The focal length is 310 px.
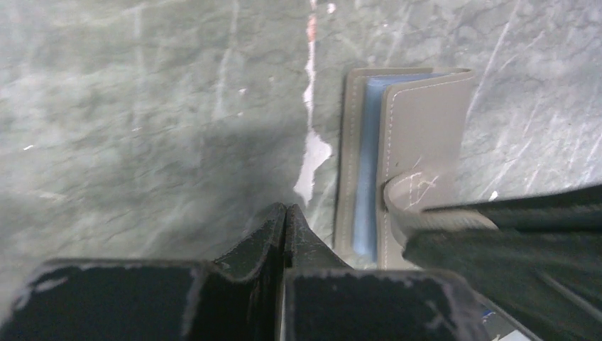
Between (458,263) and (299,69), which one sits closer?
(458,263)

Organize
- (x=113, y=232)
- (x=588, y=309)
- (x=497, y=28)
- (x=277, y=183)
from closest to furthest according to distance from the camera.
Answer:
(x=588, y=309) → (x=113, y=232) → (x=277, y=183) → (x=497, y=28)

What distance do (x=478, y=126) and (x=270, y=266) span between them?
0.618ft

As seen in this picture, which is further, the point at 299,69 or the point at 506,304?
the point at 299,69

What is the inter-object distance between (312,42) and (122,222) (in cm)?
10.7

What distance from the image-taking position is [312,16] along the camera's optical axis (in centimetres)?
12.7

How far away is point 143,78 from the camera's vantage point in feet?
0.350

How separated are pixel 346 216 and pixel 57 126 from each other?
0.133m

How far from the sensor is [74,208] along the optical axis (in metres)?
0.110

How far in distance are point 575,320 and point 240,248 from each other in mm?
100

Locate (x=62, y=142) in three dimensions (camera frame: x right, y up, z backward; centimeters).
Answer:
(-8.0, 1.0, -10.2)

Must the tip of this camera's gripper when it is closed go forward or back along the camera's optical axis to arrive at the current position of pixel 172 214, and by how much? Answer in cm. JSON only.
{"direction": "back", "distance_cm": 2.1}

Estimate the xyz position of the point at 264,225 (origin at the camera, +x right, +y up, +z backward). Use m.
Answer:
(-0.013, -0.019, -0.111)

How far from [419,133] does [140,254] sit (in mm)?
140

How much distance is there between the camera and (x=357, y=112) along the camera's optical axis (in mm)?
150

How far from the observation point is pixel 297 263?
0.255ft

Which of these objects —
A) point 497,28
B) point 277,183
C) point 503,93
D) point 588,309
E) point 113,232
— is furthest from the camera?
point 503,93

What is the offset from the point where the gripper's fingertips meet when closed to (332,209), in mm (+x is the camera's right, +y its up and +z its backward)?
(24, -3, -19)

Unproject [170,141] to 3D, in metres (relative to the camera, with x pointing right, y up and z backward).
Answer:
(-0.050, 0.012, -0.118)

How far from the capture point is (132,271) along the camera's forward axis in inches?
1.32

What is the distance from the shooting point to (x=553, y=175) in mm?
283

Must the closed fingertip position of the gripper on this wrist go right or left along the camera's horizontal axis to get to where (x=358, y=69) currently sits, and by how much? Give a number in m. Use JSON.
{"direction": "right", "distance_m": 0.034}

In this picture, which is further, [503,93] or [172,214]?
[503,93]

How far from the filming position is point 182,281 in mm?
33

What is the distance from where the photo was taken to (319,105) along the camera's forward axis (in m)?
0.143

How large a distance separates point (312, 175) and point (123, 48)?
0.094 metres

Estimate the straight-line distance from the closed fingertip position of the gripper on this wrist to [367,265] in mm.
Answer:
79
